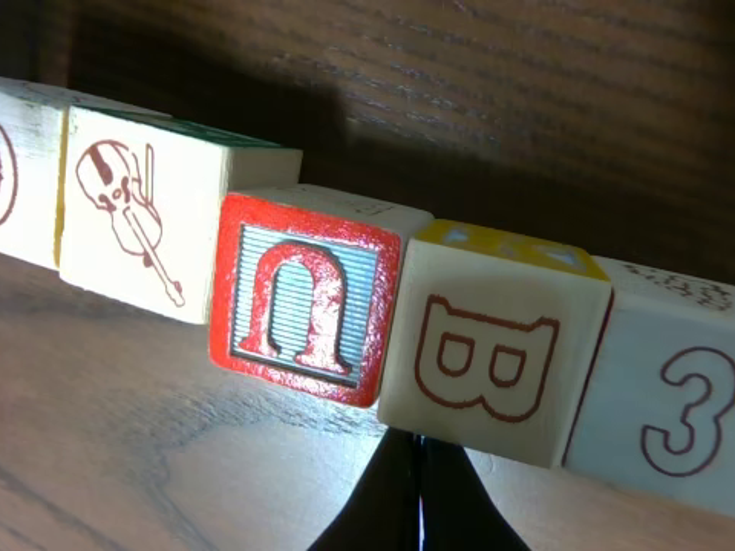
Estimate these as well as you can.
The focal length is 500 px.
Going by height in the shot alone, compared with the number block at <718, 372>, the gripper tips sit lower.
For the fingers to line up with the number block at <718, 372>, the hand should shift 1.7 in to the right.
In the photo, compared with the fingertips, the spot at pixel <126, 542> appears lower.
